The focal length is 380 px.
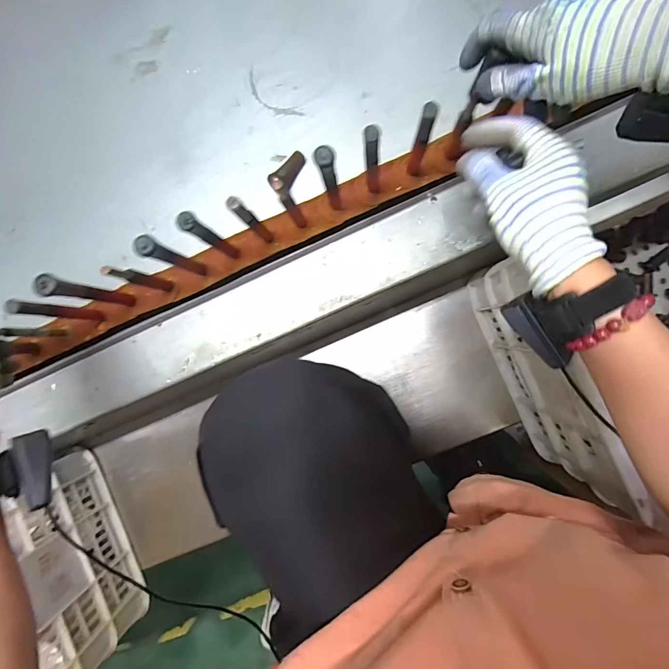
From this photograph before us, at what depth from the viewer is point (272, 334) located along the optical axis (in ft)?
1.697

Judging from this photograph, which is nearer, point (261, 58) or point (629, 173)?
point (629, 173)

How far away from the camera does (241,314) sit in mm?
531

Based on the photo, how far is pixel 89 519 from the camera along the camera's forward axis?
68.4 centimetres

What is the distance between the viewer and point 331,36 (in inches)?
20.05

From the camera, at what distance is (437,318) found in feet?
2.223

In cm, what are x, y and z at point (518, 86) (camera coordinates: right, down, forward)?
(14.7, -19.8, 30.1)

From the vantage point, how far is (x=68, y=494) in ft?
2.164

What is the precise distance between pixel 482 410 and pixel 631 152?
16.79 inches

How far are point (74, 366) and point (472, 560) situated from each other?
56.1 cm

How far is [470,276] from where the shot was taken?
0.647 metres

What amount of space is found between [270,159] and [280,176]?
0.052m

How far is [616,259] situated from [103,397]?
0.829 m

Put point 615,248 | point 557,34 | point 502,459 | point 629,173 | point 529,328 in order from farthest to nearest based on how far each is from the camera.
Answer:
point 502,459 → point 615,248 → point 629,173 → point 529,328 → point 557,34

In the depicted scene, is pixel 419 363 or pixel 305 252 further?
pixel 419 363

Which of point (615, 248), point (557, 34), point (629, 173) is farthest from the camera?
point (615, 248)

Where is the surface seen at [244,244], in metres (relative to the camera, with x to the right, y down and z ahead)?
(-0.119, -0.119, 0.499)

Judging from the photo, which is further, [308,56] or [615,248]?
[615,248]

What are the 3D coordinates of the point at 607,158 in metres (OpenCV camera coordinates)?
(0.338, -0.218, 0.468)

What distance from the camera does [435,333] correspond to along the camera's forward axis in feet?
2.225

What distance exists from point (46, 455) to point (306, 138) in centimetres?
47.8

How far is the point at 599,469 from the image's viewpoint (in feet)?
1.504

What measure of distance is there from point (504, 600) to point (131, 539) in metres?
0.755
